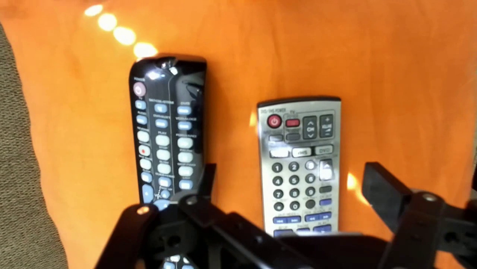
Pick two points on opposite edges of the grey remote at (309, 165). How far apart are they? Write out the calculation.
True size ≈ 5.0 cm
Edge pixels: (260, 168), (339, 164)
Size in the image = √((339 - 260)² + (168 - 164)²) = 79 px
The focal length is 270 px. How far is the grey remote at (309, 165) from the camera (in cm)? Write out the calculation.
Distance = focal length · true size / size in the image = 270 · 5.0 / 79 = 17.1 cm
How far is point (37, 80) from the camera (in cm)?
21.0
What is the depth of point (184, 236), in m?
0.115
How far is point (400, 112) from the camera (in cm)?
18.0
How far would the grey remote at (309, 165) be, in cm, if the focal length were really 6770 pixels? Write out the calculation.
Distance = focal length · true size / size in the image = 6770 · 5.0 / 79 = 428.5 cm
